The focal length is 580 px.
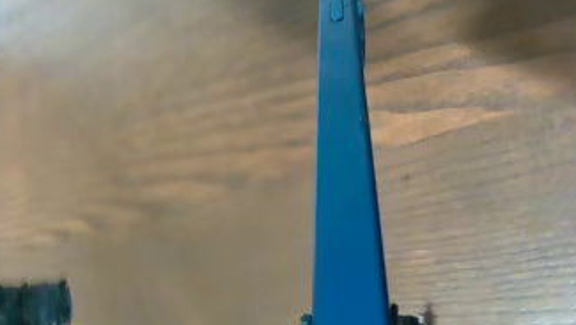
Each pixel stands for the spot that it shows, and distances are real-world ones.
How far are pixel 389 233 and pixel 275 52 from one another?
0.427 feet

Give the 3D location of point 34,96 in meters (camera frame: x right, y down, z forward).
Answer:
(-0.235, -0.061, 0.559)

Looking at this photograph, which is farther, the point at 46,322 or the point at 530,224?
the point at 530,224

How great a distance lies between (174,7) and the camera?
41.3 cm

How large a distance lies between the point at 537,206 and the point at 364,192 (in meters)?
0.17

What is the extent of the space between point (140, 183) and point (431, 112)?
24.2 cm

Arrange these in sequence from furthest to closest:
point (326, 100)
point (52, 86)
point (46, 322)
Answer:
1. point (52, 86)
2. point (46, 322)
3. point (326, 100)

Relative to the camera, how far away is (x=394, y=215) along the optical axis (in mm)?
276

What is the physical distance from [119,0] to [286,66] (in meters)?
0.20

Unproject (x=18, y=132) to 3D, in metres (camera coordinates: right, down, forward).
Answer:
(-0.258, -0.029, 0.578)

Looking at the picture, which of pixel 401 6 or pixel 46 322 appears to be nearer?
pixel 46 322

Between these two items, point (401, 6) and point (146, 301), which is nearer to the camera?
point (401, 6)

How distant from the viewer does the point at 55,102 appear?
527mm

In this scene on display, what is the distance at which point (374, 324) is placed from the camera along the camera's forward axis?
0.242ft

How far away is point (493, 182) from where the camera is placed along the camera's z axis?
0.795 ft

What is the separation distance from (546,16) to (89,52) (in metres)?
0.38

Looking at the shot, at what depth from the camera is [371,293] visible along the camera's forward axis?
7.7cm

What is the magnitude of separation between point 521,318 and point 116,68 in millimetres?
355

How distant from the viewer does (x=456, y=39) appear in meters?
0.26

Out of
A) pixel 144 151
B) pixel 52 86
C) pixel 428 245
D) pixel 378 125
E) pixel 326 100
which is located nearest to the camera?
pixel 326 100

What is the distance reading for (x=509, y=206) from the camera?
0.24m

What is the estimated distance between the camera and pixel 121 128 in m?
0.45

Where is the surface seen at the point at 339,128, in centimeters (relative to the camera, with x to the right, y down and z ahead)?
(0.9, -0.6, 10.1)
